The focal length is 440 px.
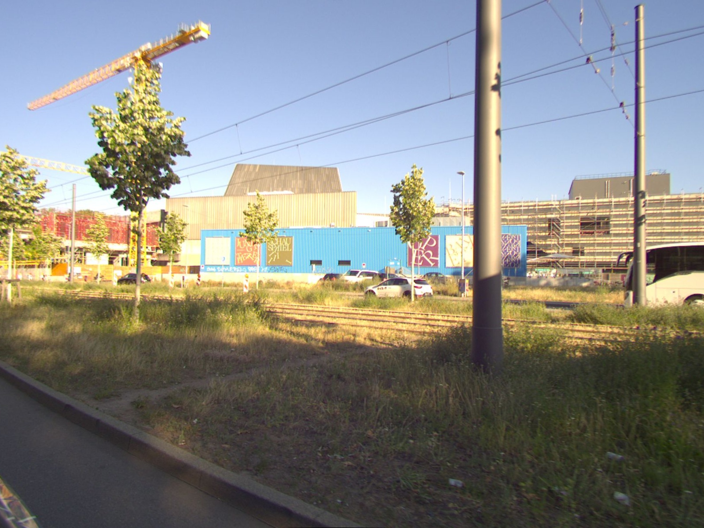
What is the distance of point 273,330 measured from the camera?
10.6 m

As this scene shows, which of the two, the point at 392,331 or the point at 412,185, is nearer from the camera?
the point at 392,331

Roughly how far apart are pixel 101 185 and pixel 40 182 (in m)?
9.74

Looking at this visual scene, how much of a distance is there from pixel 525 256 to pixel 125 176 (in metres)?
56.5

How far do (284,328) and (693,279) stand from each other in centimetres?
1863

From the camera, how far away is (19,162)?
53.6ft

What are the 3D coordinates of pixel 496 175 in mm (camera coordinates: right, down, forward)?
(1752, -1040, 5362)

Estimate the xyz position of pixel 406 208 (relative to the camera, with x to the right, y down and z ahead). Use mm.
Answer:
(2396, -2348, 19285)

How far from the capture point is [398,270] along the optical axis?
62638 millimetres

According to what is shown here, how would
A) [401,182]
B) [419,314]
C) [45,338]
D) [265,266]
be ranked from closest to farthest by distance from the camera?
[45,338], [419,314], [401,182], [265,266]

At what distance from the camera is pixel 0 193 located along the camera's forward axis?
15.5m

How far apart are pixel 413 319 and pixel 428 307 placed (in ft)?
11.9

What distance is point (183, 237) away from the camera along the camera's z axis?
3170cm

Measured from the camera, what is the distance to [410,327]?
11332 millimetres

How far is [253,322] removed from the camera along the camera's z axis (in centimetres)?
1011

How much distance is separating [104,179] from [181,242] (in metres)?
23.2

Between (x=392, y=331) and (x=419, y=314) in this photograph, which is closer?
(x=392, y=331)

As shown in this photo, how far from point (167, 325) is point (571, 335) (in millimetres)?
8131

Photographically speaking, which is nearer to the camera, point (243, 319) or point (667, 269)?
point (243, 319)

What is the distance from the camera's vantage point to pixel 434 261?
61443 mm

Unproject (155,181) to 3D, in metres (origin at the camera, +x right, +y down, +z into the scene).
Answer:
(-4.52, -1.85, 9.94)

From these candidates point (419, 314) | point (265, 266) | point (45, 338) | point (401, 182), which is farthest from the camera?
point (265, 266)

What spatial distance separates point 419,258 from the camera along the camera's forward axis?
203 feet
